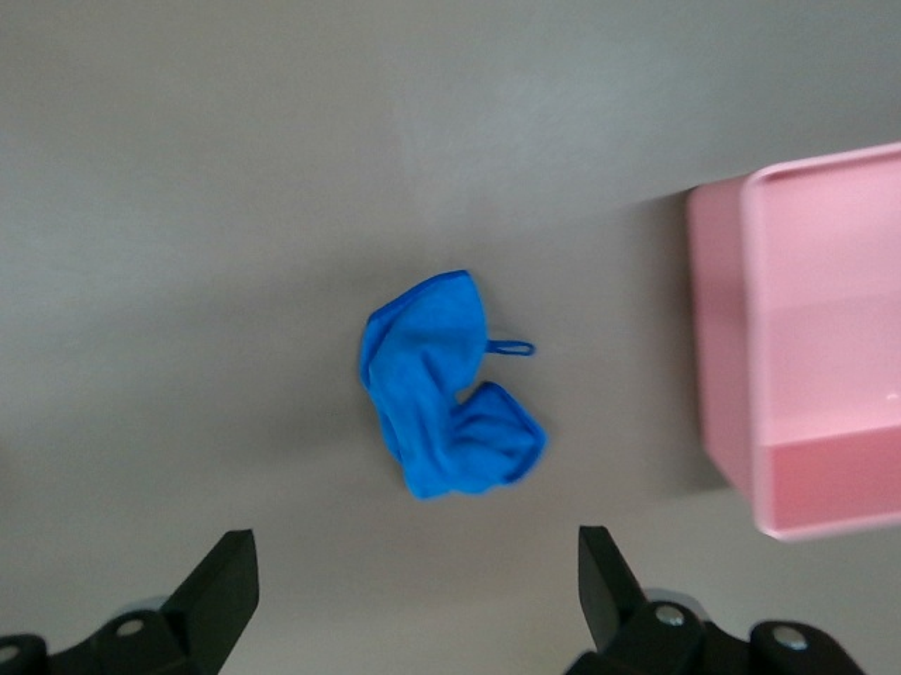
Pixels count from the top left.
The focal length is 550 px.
Query: Turn this picture through a half turn: is the pink bin at x=796, y=239 then on the left or right of it?
(a) right
(b) left
Result: (b) left
Query: Trimming one side off the image so that the pink bin at x=796, y=239 stays in, which side goes, the right or left?
(a) left
(b) right
Result: (a) left
